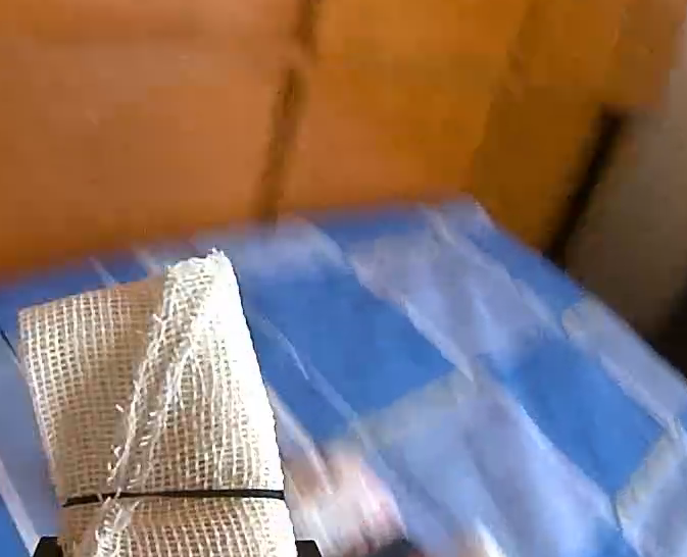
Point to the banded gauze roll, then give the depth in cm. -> [170, 546], 10 cm
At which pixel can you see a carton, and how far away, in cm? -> I don't see a carton.
